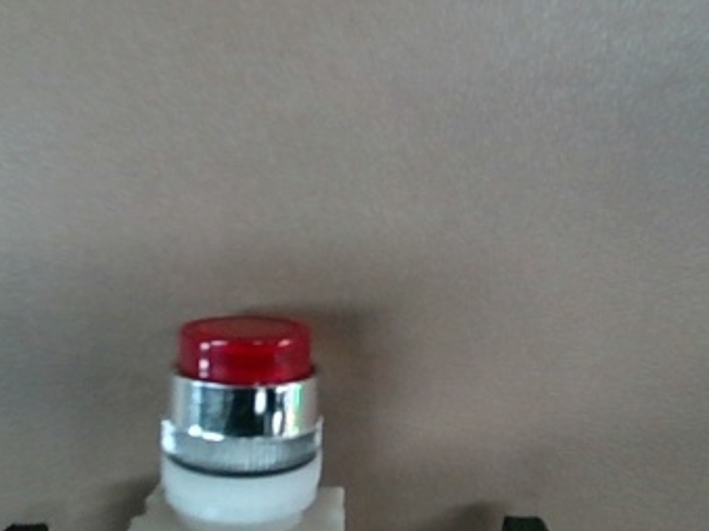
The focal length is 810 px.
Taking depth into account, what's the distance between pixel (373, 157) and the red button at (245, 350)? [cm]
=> They're about 4.3 centimetres apart.
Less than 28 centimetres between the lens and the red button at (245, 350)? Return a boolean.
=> true
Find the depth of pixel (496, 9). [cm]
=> 14.6 centimetres.
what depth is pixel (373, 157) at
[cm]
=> Roughly 15.0 centimetres.
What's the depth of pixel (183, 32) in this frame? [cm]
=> Estimated at 14.7 centimetres.
